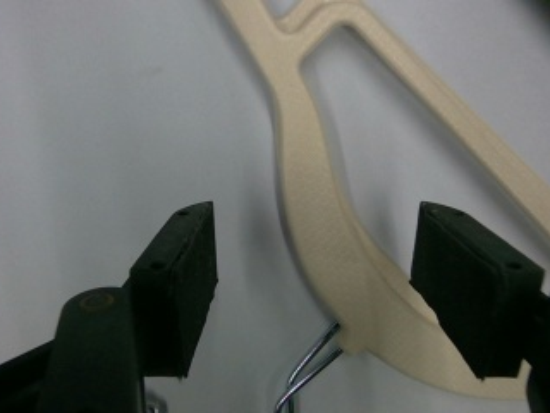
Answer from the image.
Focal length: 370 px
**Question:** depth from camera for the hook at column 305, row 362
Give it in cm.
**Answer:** about 12.3 centimeters

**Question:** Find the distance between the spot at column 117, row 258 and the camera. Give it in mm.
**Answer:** about 119 millimeters

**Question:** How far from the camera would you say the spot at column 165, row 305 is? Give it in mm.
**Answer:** about 66 millimeters

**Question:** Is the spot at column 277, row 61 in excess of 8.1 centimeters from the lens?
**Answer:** yes

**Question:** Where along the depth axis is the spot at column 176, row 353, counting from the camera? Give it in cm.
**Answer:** about 6.8 centimeters

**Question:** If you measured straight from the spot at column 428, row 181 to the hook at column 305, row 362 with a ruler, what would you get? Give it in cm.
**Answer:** about 7.2 centimeters

